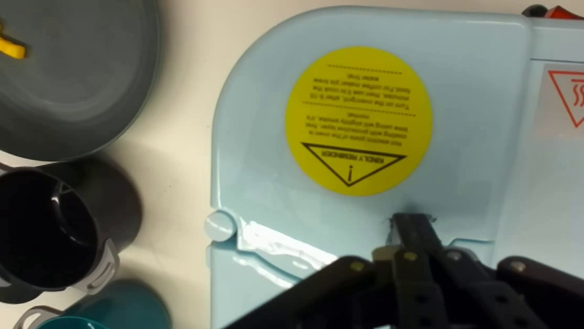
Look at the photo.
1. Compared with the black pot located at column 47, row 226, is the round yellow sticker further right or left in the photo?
Right.
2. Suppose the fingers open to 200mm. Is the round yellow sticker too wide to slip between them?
No.
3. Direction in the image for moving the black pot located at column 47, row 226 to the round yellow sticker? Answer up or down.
Up.
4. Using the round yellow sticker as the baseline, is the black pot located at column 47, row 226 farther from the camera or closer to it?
Farther.
